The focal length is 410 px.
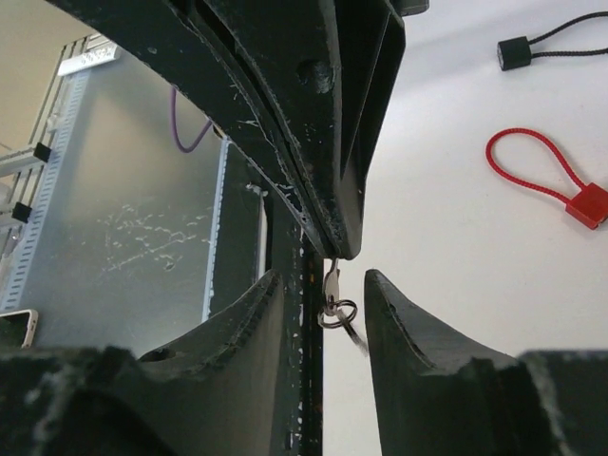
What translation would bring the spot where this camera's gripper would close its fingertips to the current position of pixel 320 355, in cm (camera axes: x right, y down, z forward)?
(1.1, 11.5, 27.5)

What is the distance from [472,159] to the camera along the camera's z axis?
441 millimetres

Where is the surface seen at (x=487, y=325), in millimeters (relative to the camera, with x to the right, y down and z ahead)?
(171, 90, 370)

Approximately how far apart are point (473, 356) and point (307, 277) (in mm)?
398

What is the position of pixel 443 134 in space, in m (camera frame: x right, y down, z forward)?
(0.163, -0.109, 0.469)

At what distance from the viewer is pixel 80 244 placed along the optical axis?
632 millimetres

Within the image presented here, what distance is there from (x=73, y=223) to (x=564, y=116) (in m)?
0.69

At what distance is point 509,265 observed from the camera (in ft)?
1.26

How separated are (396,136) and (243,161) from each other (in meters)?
0.21

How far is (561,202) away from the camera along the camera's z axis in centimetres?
38.6

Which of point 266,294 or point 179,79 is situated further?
point 266,294

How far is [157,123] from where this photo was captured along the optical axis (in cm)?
68.0

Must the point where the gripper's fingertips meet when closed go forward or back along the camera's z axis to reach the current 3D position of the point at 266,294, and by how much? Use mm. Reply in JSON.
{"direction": "back", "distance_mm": 31}

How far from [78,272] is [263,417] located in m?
0.59

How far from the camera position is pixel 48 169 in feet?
2.46

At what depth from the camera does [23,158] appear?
0.75 metres

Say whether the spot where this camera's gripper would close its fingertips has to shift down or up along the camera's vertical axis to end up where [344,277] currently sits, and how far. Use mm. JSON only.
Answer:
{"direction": "down", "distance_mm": 36}

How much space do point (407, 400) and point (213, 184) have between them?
1.723ft

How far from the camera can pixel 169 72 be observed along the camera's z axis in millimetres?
90

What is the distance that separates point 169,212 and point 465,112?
0.41 metres

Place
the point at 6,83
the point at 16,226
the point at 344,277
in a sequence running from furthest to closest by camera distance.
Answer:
1. the point at 6,83
2. the point at 16,226
3. the point at 344,277

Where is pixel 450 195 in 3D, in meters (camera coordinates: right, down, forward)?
(0.159, -0.035, 0.435)

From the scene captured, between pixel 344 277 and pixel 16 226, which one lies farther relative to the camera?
pixel 16 226

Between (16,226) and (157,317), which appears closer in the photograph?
(157,317)

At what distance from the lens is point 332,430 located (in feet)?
1.28

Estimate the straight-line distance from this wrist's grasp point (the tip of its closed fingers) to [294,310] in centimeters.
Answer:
31.2

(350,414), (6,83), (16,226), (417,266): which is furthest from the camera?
(6,83)
